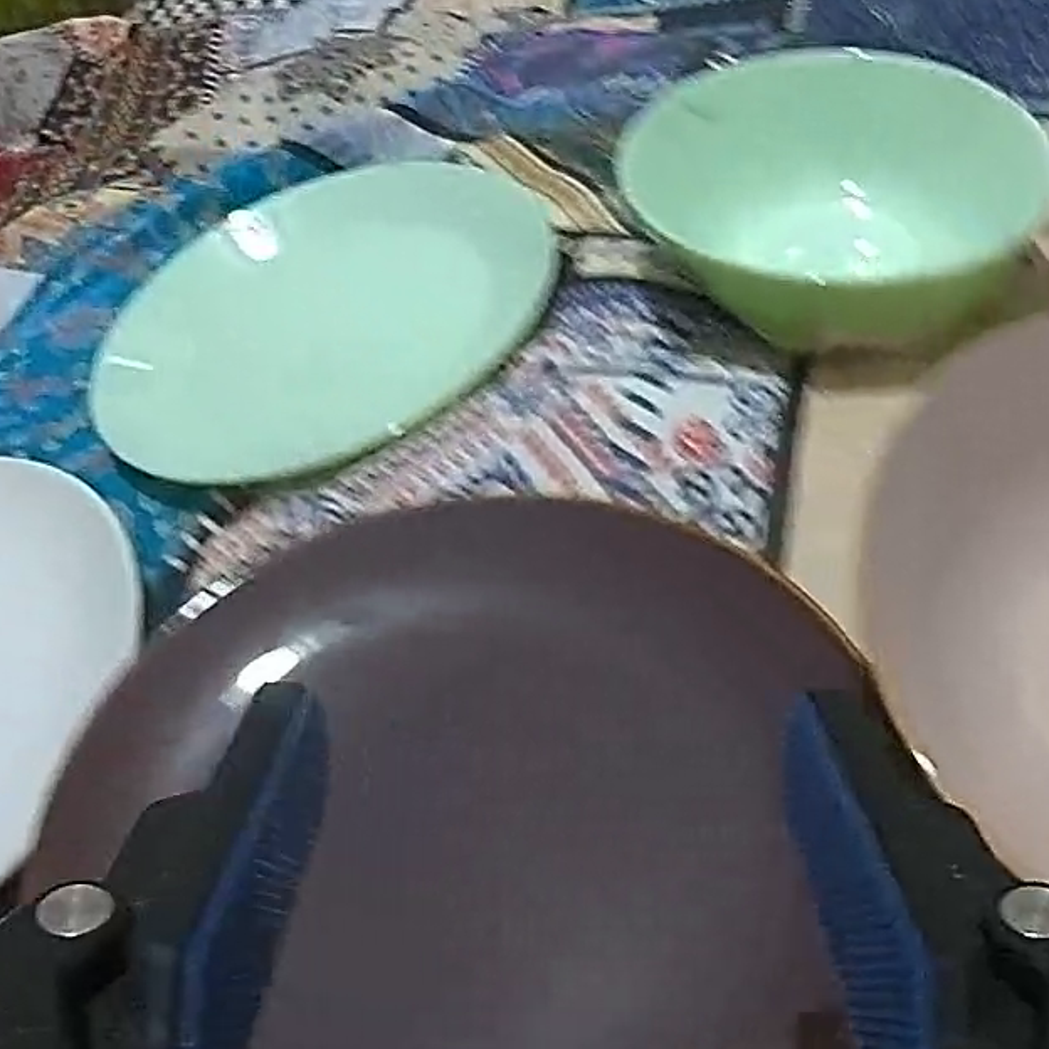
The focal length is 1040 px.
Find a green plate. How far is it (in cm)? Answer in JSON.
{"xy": [326, 321], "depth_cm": 39.4}
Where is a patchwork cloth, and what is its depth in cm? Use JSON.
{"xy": [680, 422], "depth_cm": 29.6}
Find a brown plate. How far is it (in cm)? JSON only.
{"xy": [511, 893], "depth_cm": 20.5}
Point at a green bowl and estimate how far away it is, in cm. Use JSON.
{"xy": [839, 204], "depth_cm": 37.7}
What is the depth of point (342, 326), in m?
0.39
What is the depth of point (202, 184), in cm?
46.8
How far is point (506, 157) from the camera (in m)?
0.44
